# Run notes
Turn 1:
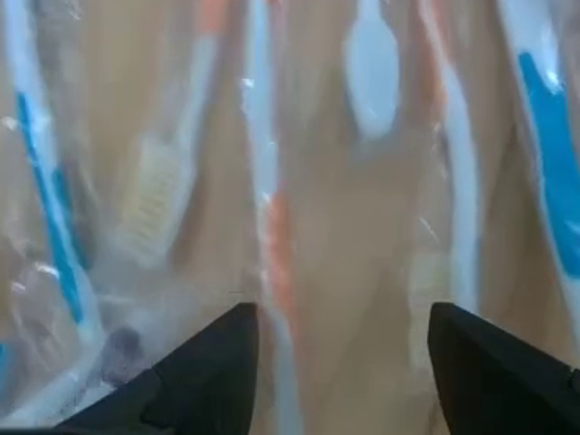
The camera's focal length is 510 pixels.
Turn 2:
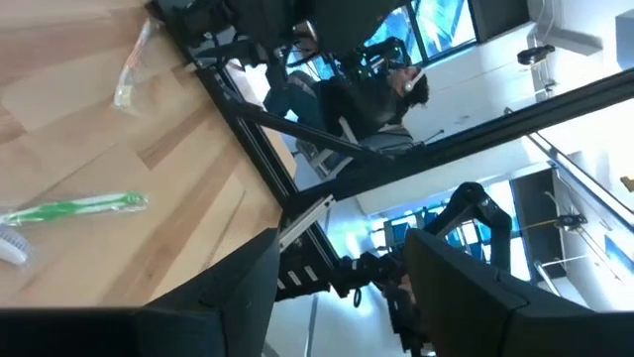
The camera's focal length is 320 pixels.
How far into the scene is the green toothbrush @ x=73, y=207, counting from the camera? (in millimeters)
274mm

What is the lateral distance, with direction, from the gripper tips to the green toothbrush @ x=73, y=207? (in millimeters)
223mm to the left

